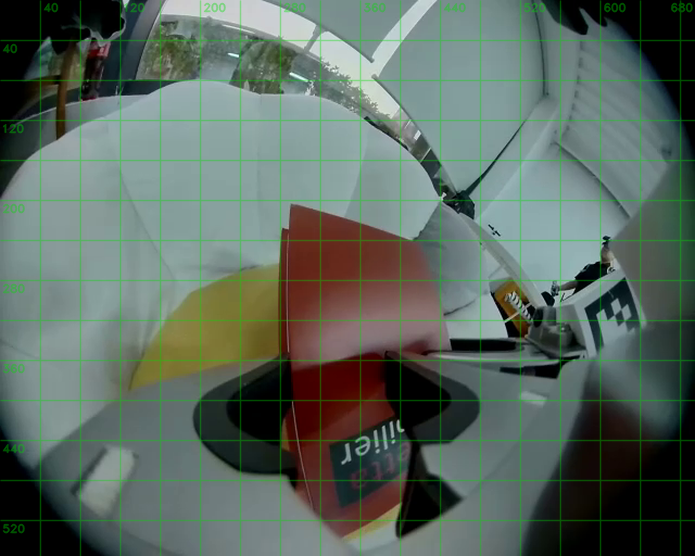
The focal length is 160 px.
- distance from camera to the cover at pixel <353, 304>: 102 mm
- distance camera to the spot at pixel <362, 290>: 107 mm
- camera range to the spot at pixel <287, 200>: 241 mm
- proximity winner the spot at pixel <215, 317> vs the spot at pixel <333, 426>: The spot at pixel <333, 426>
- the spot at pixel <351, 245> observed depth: 113 mm
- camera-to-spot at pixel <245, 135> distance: 172 mm
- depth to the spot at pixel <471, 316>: 313 mm
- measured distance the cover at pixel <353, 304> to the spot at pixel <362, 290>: 12 mm
